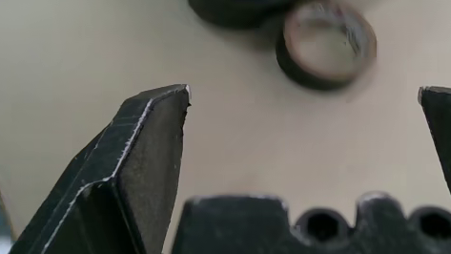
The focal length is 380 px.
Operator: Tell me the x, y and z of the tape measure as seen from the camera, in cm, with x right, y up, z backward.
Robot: (2.4, 2.2, -19.9)
